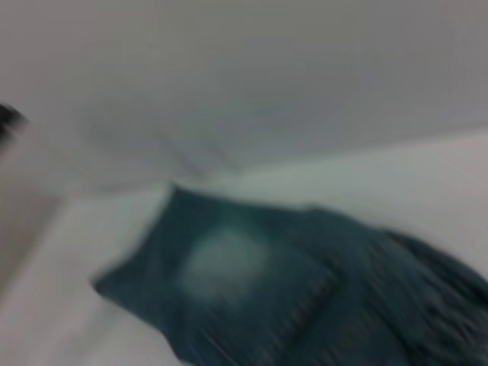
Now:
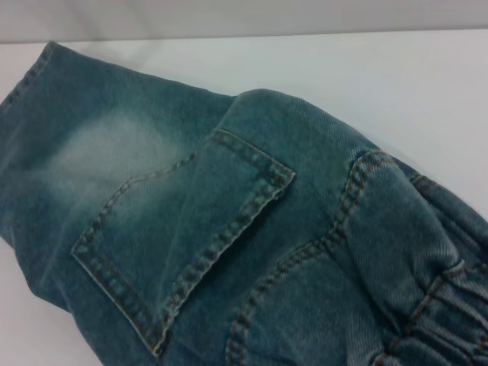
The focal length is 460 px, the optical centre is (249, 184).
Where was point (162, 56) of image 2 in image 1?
[247, 181]
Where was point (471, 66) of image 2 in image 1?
[462, 159]
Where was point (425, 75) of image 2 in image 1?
[430, 171]
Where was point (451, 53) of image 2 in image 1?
[446, 151]
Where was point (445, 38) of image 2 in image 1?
[442, 140]
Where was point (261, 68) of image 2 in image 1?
[315, 181]
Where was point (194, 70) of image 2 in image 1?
[269, 189]
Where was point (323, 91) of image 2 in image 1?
[361, 192]
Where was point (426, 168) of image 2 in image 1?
[438, 241]
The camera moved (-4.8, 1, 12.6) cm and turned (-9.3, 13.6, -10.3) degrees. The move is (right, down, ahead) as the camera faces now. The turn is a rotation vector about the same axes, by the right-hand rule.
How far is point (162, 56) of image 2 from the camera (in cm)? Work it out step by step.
Match in image 1: (247, 181)
Lens distortion: small
Without the rotation = (247, 181) rotated by (9.3, -13.6, 10.3) degrees = (143, 94)
Parallax in y = 94 - 56 = 38 px
Pixels from centre = 94 - 184 = -90 px
Depth = (focal length * move down - pixels from centre * move ahead) / parallax = (460 * 1 - (-90) * 12.6) / 38 = (460 - (-1134)) / 38 = 1594 / 38 = 41.9 cm
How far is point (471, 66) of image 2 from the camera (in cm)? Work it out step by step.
Match in image 1: (462, 159)
Lens distortion: small
Without the rotation = (462, 159) rotated by (9.3, -13.6, 10.3) degrees = (350, 115)
Parallax in x = 350 - 471 = -121 px
Pixels from centre = 350 - 249 = 101 px
Depth = (focal length * move right - pixels from centre * move ahead) / parallax = (460 * (-4.8) - 101 * 12.6) / (-121) = (-2208 - 1272.6) / (-121) = -3480.6 / (-121) = 28.8 cm
